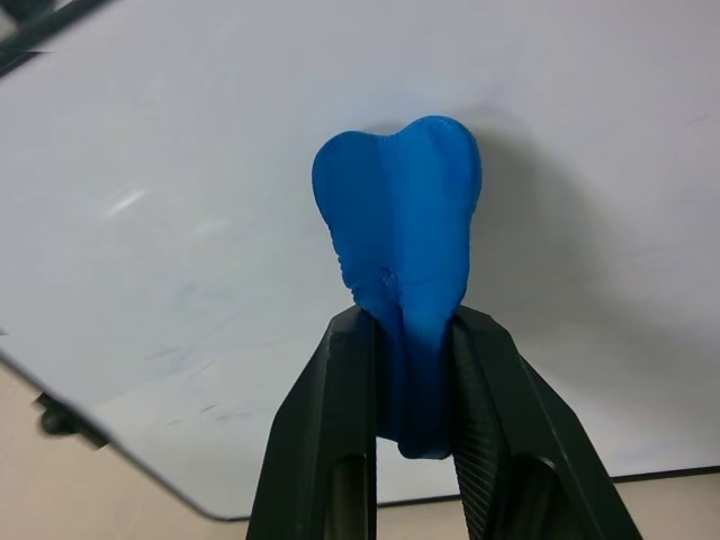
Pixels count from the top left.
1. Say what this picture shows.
A black two-jawed gripper holds a blue, bone-shaped object above a white surface with a dark edge.
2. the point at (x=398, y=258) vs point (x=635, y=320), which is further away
Point (x=635, y=320).
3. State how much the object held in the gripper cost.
The photo can't show what the held object cost.
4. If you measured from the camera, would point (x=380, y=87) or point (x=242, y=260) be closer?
Point (x=380, y=87).
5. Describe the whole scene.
Two black gripper jaws reach up from the bottom of the view and pinch a blue object with a two-lobed top. Behind it is a white, slightly scuffed board-like surface with a dark edge and a rounded corner, with a shadow falling to the right of the object. A beige surface shows beyond the board along the bottom and lower left, along with a small dark fitting.
